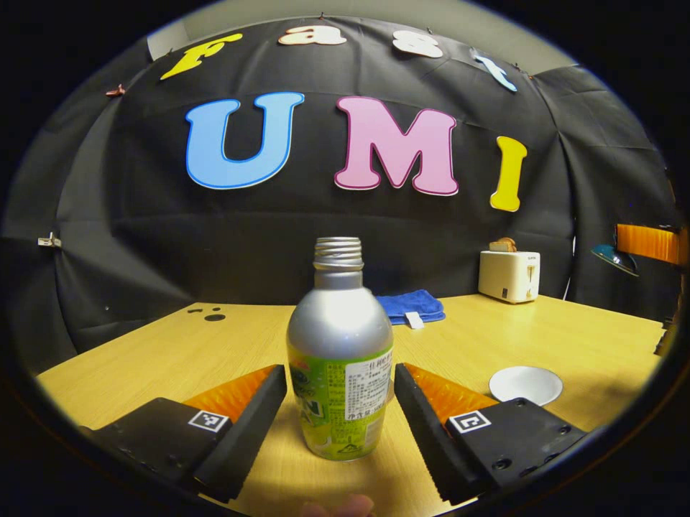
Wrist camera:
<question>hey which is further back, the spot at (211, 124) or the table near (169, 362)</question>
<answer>That's the spot at (211, 124).</answer>
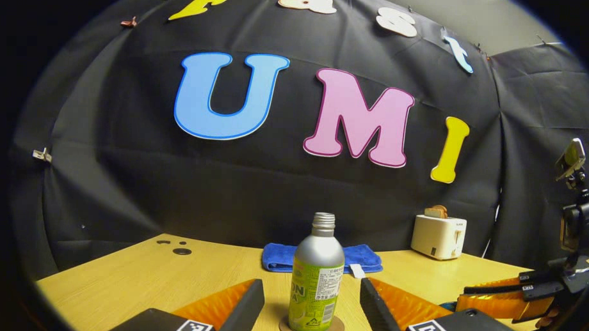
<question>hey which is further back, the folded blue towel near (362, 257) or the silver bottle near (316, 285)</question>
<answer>That's the folded blue towel.</answer>
